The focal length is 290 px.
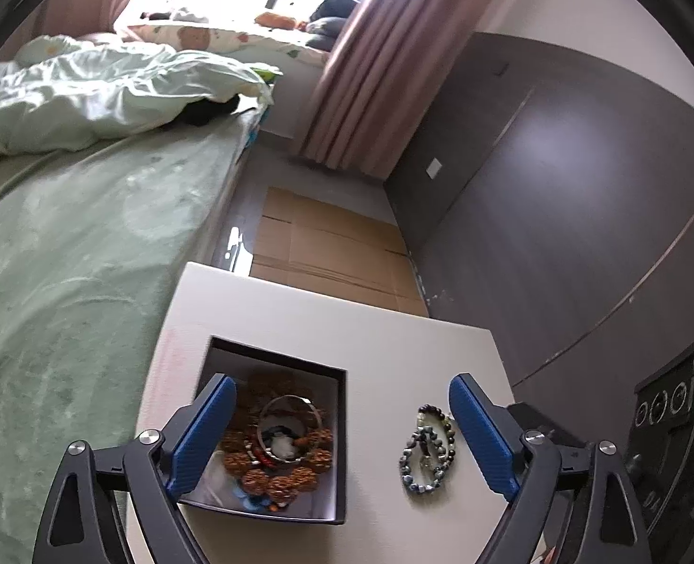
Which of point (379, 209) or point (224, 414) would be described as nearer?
point (224, 414)

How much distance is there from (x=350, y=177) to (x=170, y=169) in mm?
1385

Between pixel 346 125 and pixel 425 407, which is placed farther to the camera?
pixel 346 125

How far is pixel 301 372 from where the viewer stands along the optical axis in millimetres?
206

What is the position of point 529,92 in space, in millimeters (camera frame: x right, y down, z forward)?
(663, -699, 737)

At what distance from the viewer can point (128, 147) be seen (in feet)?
1.177

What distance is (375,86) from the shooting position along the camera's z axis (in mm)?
1197

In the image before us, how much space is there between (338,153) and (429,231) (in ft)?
2.164

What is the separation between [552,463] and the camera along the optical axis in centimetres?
5.2

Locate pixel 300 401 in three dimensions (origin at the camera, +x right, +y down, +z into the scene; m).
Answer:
(-0.033, 0.085, 0.195)

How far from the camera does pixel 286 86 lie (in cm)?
126.1

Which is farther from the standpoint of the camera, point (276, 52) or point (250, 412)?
point (276, 52)

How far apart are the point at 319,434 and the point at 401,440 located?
0.108 metres

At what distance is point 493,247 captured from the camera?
2.828ft

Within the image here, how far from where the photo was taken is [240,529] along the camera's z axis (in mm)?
140

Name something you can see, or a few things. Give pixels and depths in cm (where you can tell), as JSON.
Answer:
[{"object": "metal bangle", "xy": [288, 427]}, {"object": "black box", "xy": [343, 439], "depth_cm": 17.6}, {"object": "brown bead bracelet", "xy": [281, 477]}, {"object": "dark bead bracelets", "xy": [428, 449]}]

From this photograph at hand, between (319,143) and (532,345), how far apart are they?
4.395 feet

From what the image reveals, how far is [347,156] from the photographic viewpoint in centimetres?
149.4
